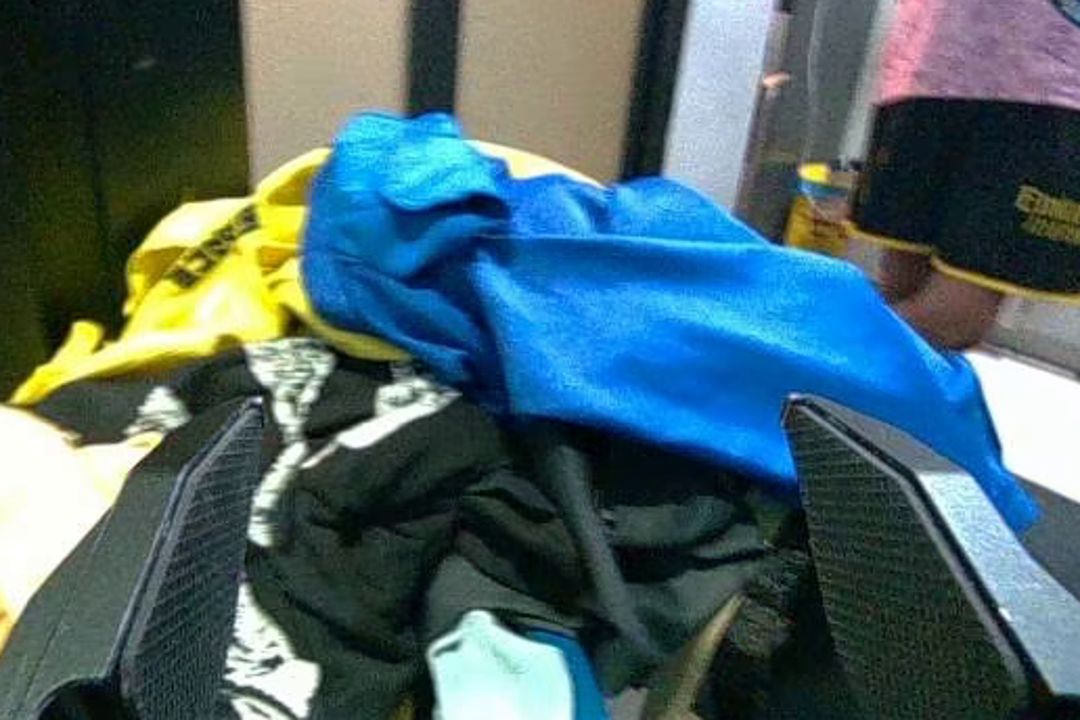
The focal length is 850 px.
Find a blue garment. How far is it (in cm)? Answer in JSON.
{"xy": [641, 312], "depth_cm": 29.9}
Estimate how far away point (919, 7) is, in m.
1.005
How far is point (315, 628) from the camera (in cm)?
29.5
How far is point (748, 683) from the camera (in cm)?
30.9
